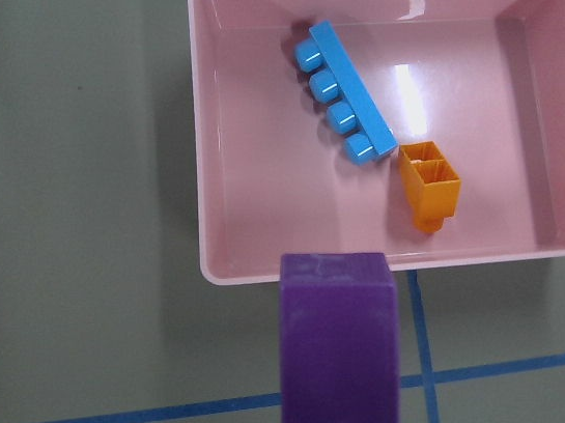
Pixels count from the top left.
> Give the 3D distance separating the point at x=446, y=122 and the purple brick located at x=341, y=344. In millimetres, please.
About 361 mm, straight-line.
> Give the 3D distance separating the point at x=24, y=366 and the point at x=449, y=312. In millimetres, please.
About 358 mm, straight-line.
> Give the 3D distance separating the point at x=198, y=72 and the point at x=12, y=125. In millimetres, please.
About 201 mm, straight-line.
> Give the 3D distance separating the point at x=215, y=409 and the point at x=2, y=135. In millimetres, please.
About 297 mm, straight-line.
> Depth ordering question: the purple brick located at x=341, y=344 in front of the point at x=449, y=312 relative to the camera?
Yes
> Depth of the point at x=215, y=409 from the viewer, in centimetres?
It's 40.2 cm away.
